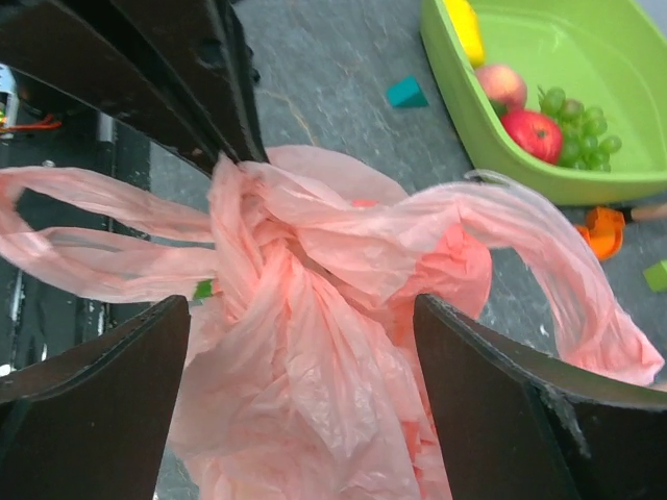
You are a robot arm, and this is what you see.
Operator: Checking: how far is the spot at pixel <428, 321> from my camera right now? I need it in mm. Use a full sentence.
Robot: The spot at pixel <428, 321> is at a depth of 134 mm.
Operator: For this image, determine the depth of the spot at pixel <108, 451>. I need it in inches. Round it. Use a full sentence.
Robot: The spot at pixel <108, 451> sits 3 in from the camera.
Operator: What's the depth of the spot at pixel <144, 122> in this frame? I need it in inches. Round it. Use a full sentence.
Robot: The range from the camera to the spot at pixel <144, 122> is 5 in.
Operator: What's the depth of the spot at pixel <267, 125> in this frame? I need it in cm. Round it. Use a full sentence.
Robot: From the viewpoint of this photo, the spot at pixel <267, 125> is 46 cm away.
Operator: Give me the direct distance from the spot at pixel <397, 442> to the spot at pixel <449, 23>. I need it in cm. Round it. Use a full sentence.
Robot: The spot at pixel <449, 23> lies at a distance from the spot at pixel <397, 442> of about 46 cm.
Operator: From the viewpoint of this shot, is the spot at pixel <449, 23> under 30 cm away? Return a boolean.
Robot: false
